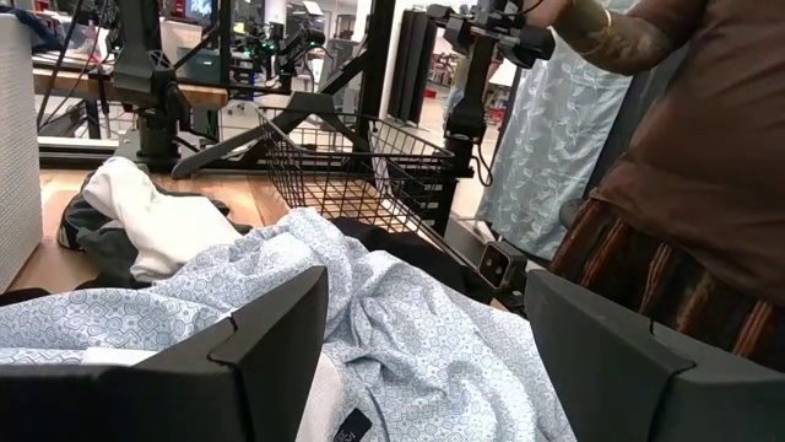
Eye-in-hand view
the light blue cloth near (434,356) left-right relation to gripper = Right.
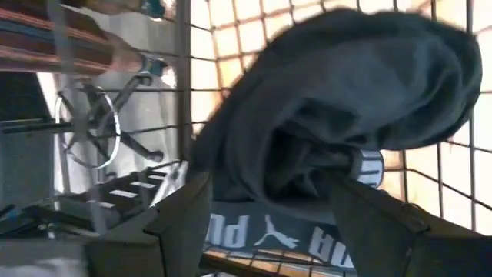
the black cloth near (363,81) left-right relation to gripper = Right.
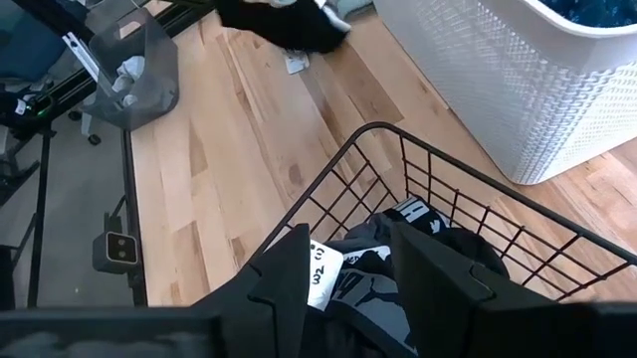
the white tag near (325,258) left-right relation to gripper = Left.
